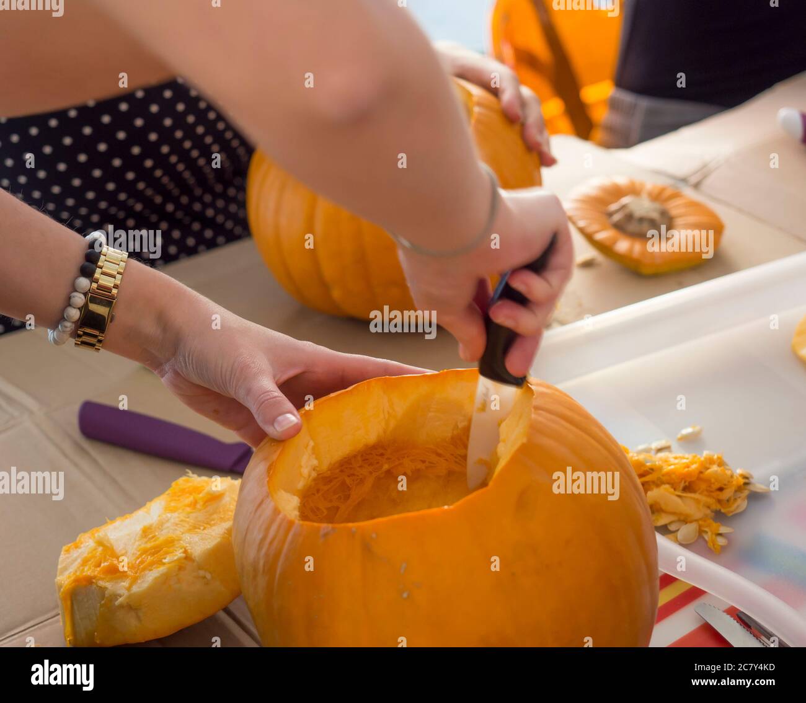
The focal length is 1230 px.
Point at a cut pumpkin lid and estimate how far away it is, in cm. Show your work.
Position in the image: (644, 224)
Endpoints: (566, 203), (718, 245)
Span in the image = sqrt((718 - 566)**2 + (245 - 203)**2) = 158 px
True span ~ 14.0 cm
Depth = focal length * true span / span in the image = 1230 * 14.0 / 158 = 109.0 cm
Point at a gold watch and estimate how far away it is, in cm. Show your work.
Position in the image: (101, 299)
Endpoints: (86, 348), (115, 249)
Span in the image = sqrt((115 - 86)**2 + (348 - 249)**2) = 103 px
True span ~ 6.5 cm
Depth = focal length * true span / span in the image = 1230 * 6.5 / 103 = 77.6 cm
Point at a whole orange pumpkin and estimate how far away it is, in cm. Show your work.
Position in the image: (438, 540)
Endpoints: (235, 514), (655, 540)
Span in the image = sqrt((655 - 235)**2 + (540 - 514)**2) = 421 px
True span ~ 22.4 cm
Depth = focal length * true span / span in the image = 1230 * 22.4 / 421 = 65.4 cm
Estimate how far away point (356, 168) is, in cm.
51.6
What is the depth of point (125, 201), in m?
1.141
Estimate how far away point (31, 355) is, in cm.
104.1
